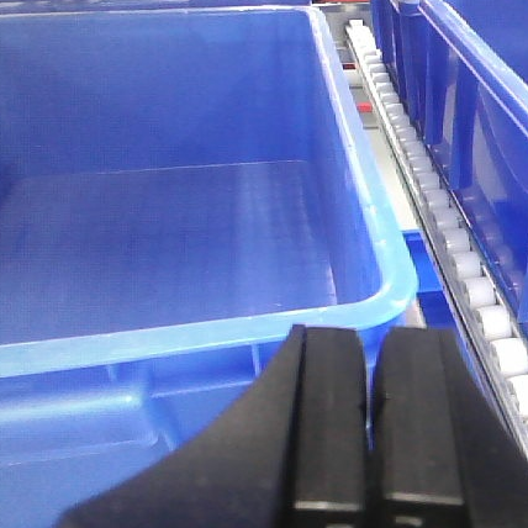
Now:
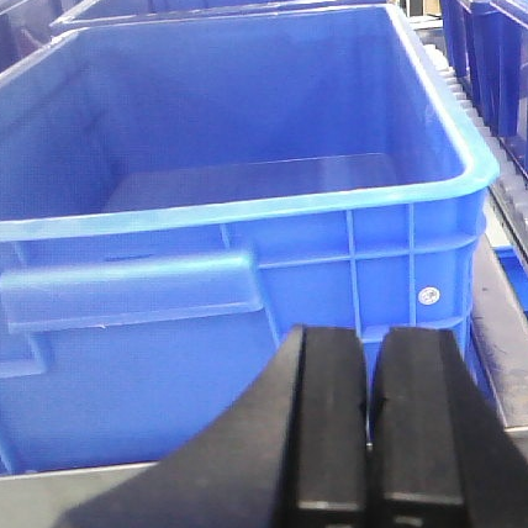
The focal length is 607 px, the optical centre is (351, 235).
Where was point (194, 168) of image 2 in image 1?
[97, 172]
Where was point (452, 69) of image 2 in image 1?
[379, 53]
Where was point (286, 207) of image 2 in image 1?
[182, 341]
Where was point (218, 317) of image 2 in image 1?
[107, 450]
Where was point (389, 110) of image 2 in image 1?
[310, 119]
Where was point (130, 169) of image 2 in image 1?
[23, 173]
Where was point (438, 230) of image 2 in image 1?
hidden
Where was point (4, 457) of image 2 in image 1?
out of view
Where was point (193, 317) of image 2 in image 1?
[77, 452]
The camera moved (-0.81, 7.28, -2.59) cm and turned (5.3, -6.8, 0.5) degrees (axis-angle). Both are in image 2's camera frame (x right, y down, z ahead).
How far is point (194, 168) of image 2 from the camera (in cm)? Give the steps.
Match in image 1: (97, 172)
Lens distortion: small
Without the rotation = (97, 172) rotated by (-5.3, 6.8, -0.5) degrees = (179, 232)
Shift in y = 232 − 168 = 64 px
Pixels from centre = 232 − 235 = -3 px
Depth = (focal length × move down − pixels from centre × move ahead) / shift = (607 × 7.28 − (-3) × (-2.59)) / 64 = (4418.96 − 7.77) / 64 = 4411.19 / 64 = 68.9 cm
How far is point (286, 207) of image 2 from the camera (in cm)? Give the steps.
Match in image 1: (182, 341)
Lens distortion: small
Without the rotation = (182, 341) rotated by (-5.3, 6.8, -0.5) degrees = (256, 398)
Shift in y = 398 − 207 = 191 px
Pixels from centre = 398 − 235 = 163 px
Depth = (focal length × move down − pixels from centre × move ahead) / shift = (607 × 7.28 − 163 × (-2.59)) / 191 = (4418.96 − (-422.17)) / 191 = 4841.13 / 191 = 25.3 cm
